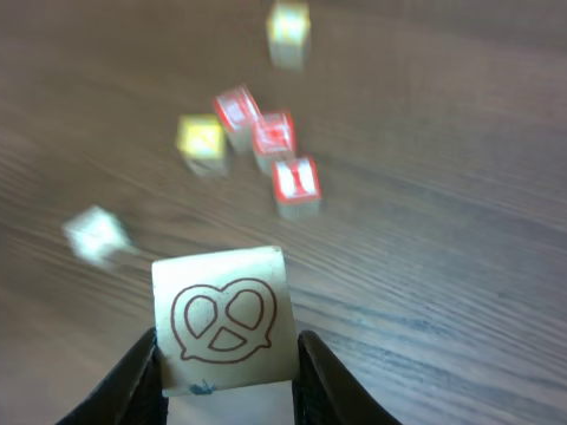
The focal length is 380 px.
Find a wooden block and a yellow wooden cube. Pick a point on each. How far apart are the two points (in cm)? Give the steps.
Wooden block: at (225, 320), depth ≈ 8.9 cm
Yellow wooden cube: at (279, 34), depth ≈ 34.7 cm
Gap across the image ≈ 19.1 cm
Depth gap = 34.7 − 8.9 = 25.8 cm
Total distance = √(gap across the image² + depth gap²) = √(19.1² + 25.8²) = 32.1 cm
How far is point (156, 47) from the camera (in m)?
0.400
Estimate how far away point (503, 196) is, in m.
0.272
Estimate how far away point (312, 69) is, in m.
0.350
